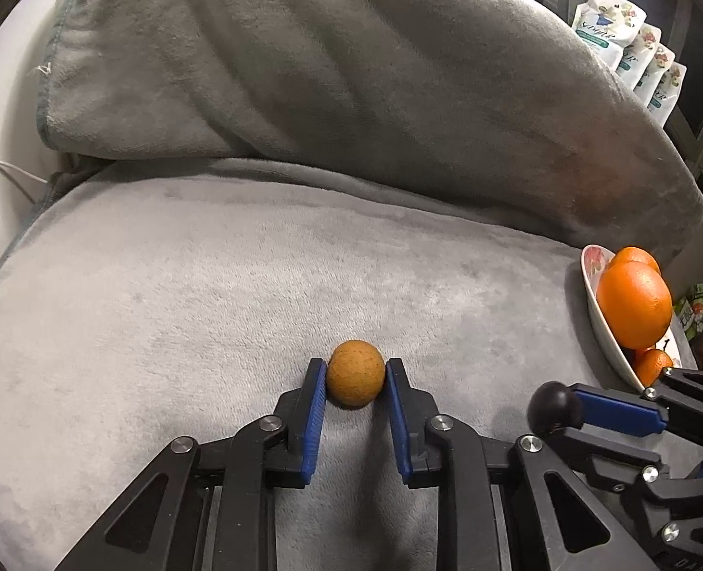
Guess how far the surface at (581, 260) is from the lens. That's 188 mm.
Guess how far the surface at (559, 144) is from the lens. That's 168 mm.
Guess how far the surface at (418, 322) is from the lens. That's 151 mm.
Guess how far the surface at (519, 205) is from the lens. That's 227 mm.
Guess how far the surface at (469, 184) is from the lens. That's 213 mm.
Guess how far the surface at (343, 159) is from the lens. That's 203 mm.
